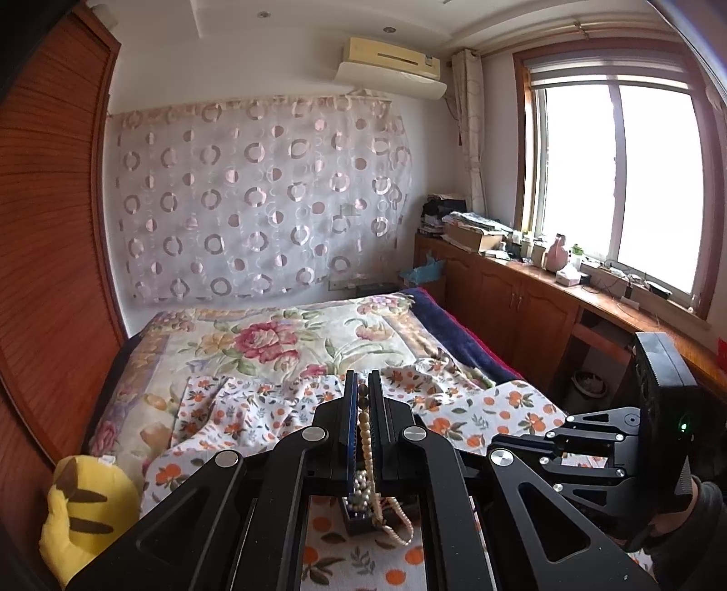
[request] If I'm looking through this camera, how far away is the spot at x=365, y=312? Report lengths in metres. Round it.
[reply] 1.4m
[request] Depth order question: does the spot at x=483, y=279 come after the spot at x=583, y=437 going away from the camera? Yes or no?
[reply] yes
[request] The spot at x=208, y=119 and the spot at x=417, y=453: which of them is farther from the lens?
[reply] the spot at x=208, y=119
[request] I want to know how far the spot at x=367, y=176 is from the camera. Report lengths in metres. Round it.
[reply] 2.0m
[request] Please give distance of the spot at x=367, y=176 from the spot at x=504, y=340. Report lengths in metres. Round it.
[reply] 1.5m
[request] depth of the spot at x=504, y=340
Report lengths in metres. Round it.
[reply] 1.5m
